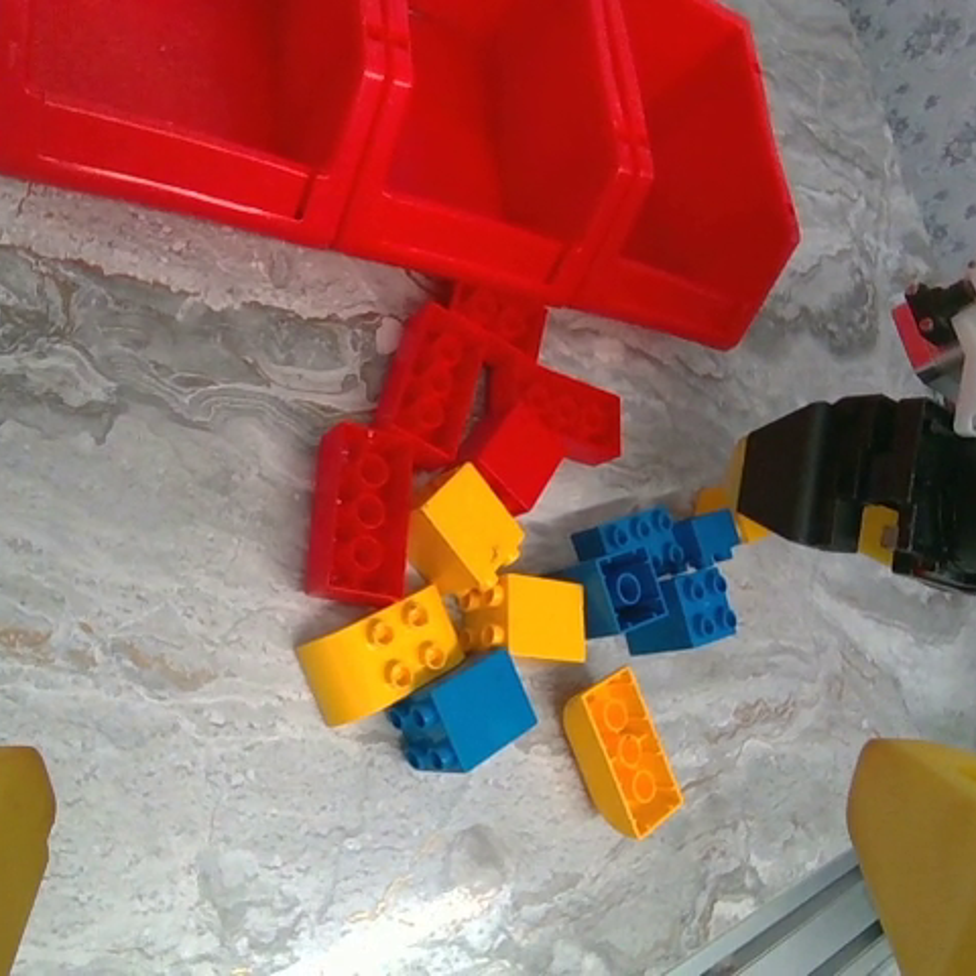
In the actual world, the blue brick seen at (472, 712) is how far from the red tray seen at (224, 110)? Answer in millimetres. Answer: 260
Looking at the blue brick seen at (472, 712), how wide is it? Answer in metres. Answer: 0.033
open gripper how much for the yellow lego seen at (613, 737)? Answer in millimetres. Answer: 37
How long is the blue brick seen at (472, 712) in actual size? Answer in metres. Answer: 0.050
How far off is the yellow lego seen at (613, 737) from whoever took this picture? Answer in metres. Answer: 0.335
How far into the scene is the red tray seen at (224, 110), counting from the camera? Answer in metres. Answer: 0.328
